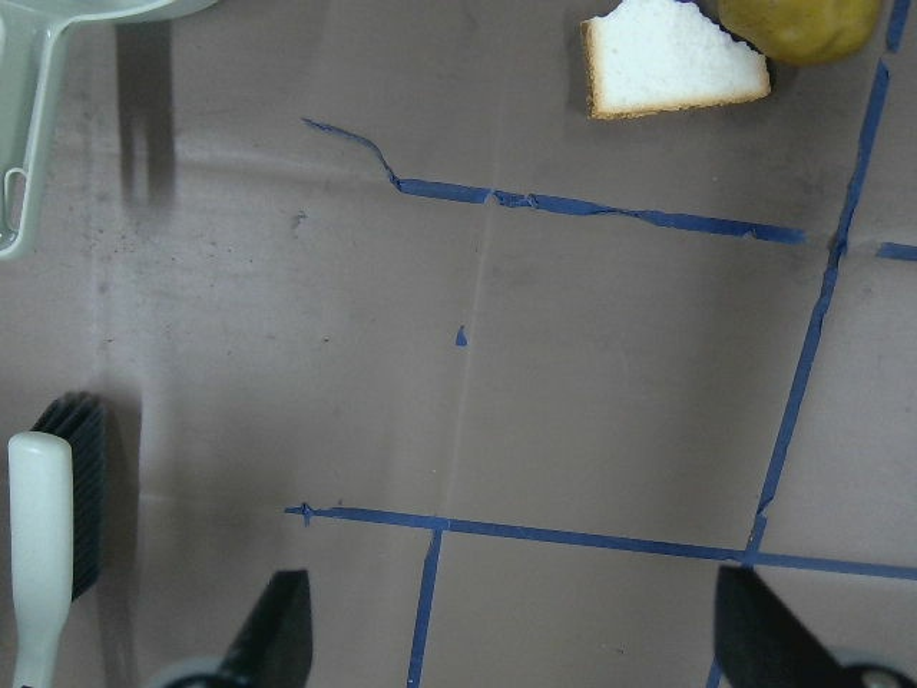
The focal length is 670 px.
Query: In normalised coordinates running from -1 at the left edge to +1 at the right edge, is the white dustpan's horizontal coordinate negative or positive?
Result: Negative.
Query: If I tell the robot to shift its gripper rightward in the camera frame, will that help it reach the white dustpan?
Result: No.
